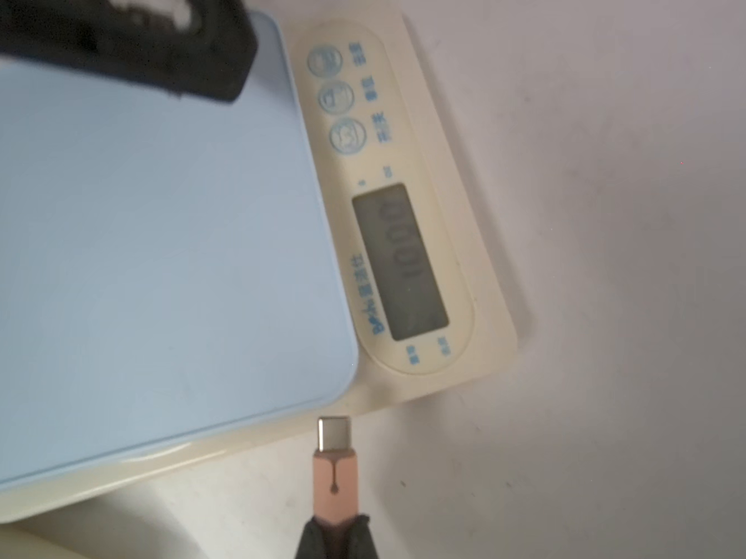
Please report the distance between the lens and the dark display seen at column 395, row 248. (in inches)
5.5 in.
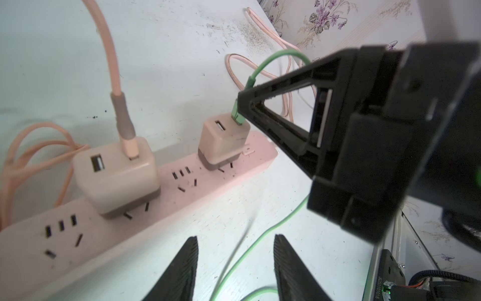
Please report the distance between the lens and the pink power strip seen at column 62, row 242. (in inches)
4.3 in.
